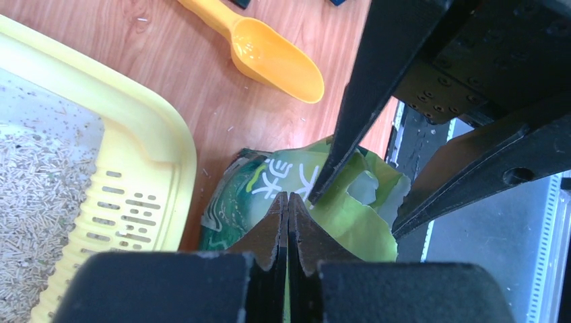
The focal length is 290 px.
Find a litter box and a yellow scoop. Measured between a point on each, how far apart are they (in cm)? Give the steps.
Litter box: at (131, 219), depth: about 22.3 cm
Yellow scoop: at (270, 60), depth: about 34.2 cm
Difference in the image plane: about 19.1 cm
Depth difference = 34.2 - 22.3 = 11.9 cm
Total distance = sqrt(difference in the image plane^2 + depth difference^2) = sqrt(19.1^2 + 11.9^2) = 22.5 cm
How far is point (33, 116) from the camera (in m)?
0.264
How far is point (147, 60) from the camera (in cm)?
30.7
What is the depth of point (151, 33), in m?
0.309
